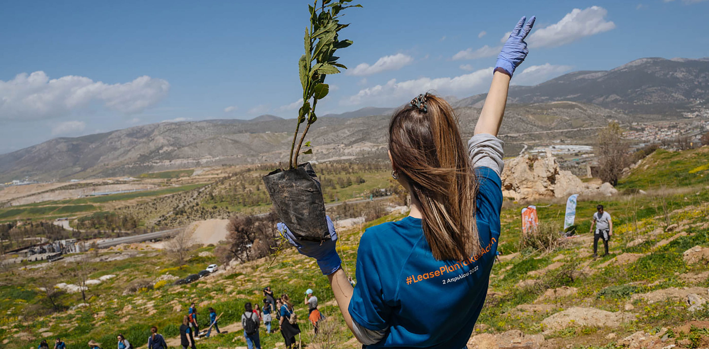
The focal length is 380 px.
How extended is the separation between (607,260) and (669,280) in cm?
276

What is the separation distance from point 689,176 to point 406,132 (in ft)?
105

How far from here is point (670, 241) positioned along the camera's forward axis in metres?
9.14

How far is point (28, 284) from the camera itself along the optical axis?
49.4m

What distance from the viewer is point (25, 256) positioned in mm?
78375

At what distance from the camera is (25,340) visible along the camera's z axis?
21172 mm

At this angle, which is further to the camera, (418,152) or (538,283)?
(538,283)

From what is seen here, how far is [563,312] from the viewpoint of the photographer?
612 centimetres

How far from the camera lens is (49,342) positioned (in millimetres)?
19172

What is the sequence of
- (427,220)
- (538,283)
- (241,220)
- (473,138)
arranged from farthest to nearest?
(241,220) > (538,283) > (473,138) > (427,220)

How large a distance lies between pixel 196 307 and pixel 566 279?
16.9 meters

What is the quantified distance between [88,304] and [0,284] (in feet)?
94.5

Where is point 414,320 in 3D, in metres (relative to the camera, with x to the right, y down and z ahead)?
(0.20, 0.48, 1.27)

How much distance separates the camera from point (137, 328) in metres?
17.9

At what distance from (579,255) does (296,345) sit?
28.0ft

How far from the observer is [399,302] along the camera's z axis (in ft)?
4.10

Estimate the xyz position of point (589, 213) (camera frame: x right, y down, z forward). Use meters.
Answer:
(12.75, 2.14, 20.80)

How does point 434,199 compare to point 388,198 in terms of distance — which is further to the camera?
point 388,198

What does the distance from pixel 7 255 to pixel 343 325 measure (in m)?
101

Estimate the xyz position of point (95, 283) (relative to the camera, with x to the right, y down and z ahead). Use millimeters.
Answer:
(-29984, 12679, 44406)

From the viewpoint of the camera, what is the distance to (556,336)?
17.8 feet

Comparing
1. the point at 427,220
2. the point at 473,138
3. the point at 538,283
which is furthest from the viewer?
the point at 538,283

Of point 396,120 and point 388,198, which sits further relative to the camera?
point 388,198
